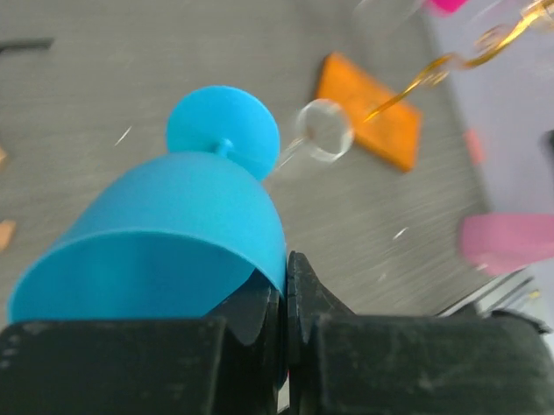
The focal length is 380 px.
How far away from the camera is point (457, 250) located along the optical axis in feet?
2.262

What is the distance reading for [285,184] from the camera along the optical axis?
1.764 feet

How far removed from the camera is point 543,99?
689mm

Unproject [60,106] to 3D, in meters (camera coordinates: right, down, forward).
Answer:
(-0.236, -0.110, 0.418)

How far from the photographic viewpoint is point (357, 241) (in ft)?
1.901

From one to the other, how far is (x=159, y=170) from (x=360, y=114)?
53.2cm

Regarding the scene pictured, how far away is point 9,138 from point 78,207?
9.4 centimetres

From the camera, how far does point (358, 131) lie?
0.601 metres

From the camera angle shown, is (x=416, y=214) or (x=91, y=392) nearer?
(x=91, y=392)

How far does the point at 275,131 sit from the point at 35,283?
16.6 cm

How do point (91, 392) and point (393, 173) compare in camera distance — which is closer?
point (91, 392)

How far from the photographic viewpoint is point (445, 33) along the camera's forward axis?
809 mm

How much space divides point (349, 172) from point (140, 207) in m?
0.519

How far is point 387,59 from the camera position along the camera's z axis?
702 millimetres

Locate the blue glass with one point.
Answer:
(173,226)

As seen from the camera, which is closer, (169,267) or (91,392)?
(91,392)

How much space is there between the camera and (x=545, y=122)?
0.694 meters

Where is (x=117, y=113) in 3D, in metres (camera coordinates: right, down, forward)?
(-0.186, -0.110, 0.445)
